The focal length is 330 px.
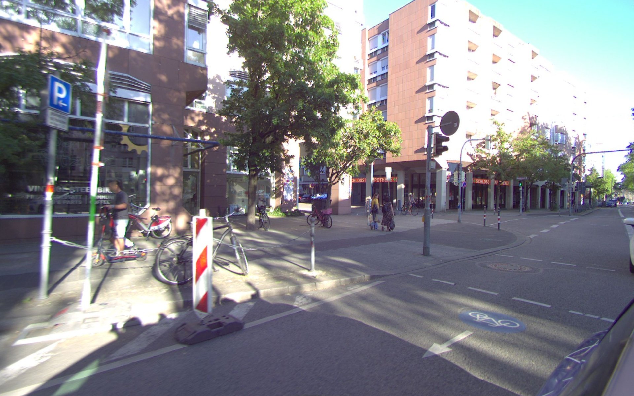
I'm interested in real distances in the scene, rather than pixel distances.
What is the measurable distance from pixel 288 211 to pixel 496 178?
28441 mm

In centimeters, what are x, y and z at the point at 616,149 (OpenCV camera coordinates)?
(2679, -382, 2897)

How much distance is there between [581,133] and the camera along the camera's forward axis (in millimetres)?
55302

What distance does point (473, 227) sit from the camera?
50.5 ft

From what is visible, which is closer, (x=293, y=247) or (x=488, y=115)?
(x=293, y=247)

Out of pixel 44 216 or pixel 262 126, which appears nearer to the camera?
pixel 44 216

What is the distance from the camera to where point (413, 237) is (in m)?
12.2

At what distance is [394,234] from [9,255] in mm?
11763

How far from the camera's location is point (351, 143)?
17.2 metres

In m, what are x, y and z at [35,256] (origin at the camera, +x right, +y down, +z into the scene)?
(-6.27, 1.36, 7.41)

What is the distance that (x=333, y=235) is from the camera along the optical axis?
12386mm

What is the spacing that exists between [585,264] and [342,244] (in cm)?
593

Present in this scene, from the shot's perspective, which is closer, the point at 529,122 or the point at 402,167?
the point at 402,167

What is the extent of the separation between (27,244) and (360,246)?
9132 mm

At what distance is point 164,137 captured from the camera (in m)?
10.1

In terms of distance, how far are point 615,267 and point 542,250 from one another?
236 cm

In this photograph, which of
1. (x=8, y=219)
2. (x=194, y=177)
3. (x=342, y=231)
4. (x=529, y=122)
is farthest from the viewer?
(x=529, y=122)

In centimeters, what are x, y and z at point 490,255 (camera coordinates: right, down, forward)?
(468, 155, 863)

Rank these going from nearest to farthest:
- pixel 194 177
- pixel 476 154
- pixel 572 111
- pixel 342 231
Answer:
pixel 342 231, pixel 194 177, pixel 476 154, pixel 572 111

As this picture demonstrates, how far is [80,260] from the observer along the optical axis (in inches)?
282

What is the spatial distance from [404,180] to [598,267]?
1168 inches

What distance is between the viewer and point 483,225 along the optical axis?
17.0m

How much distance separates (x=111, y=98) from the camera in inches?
170
